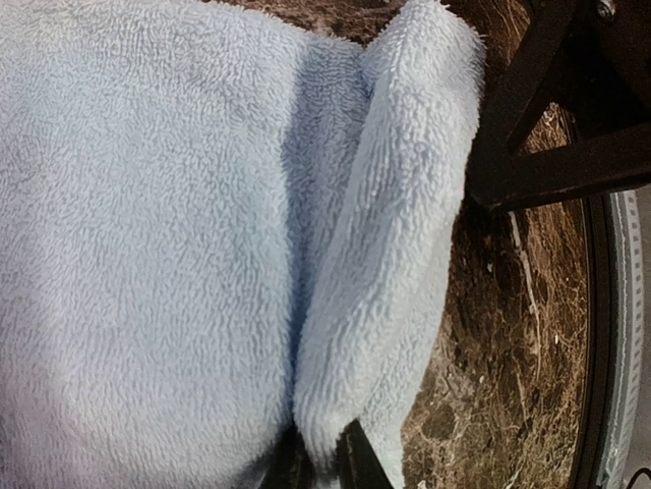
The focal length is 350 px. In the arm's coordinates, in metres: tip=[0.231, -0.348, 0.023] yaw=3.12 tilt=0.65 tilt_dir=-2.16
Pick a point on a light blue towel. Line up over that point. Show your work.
Light blue towel: pixel (231, 182)
Going straight down, the gripper lands at: (325, 430)
Gap right in the image: about -0.027 m
Gap up in the image: about 0.072 m
Image right, in the arm's axes = (cos(yaw), sin(yaw)) = (cos(3.12), sin(3.12)) = (-1.000, 0.022)
Image up, in the arm's axes = (-sin(yaw), cos(yaw)) = (-0.022, -1.000)
Move = gap right * image right + gap up * image up = -0.027 * (-1.000, 0.022) + 0.072 * (-0.022, -1.000) = (0.025, -0.073) m
New position = tip + move = (0.231, -0.348) + (0.025, -0.073) = (0.256, -0.421) m
Length of the move = sqrt(0.025^2 + (-0.073)^2) = 0.077 m
Lined up before the move (within 0.02 m)? 0.077 >= 0.02, so no
